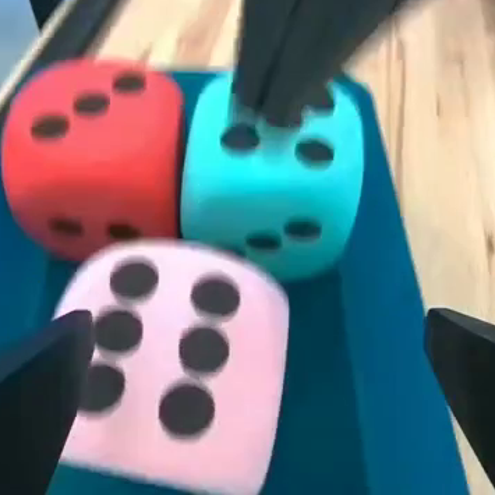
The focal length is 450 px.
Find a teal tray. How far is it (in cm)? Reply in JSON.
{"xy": [366, 437], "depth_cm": 21.0}
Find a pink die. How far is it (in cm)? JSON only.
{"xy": [176, 419], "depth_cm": 13.6}
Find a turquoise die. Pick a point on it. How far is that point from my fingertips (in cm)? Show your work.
Where the fingertips would meet: pixel (266, 327), depth ≈ 11.0 cm
Turquoise die: pixel (269, 194), depth ≈ 19.2 cm
Ahead = object depth - fingertip depth = 19.2 - 11.0 = 8.2 cm
Right of the fingertips ≈ 0.9 cm
Down from the fingertips ≈ -4.2 cm
Straight-line distance = √(ahead² + right² + down²) = √(8.2² + 0.9² + (-4.2)²) = 9.3 cm
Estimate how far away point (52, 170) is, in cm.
19.0
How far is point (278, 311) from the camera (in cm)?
15.8
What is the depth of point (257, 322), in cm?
15.3
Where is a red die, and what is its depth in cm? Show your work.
Location: (92, 126)
Edges: (1, 156), (177, 164)
Apparent span = √((177 - 1)² + (164 - 156)²) = 176 px
True span ≈ 7.6 cm
Distance from the camera = focal length × true span / apparent span = 450 × 7.6 / 176 = 19.4 cm
